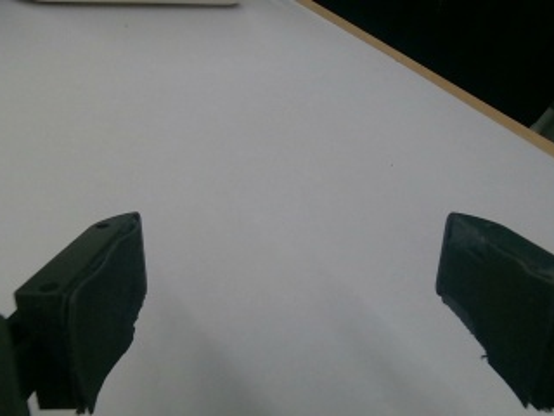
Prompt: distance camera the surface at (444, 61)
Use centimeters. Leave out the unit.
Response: 147.3

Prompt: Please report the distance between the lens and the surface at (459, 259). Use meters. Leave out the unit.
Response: 0.092

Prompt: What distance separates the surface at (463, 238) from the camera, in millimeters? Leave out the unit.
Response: 91

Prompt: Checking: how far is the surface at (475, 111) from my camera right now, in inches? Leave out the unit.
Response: 14.9

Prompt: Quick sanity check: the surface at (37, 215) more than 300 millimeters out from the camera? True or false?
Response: False

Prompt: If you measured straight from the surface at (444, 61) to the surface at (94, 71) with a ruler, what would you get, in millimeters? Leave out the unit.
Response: 1520

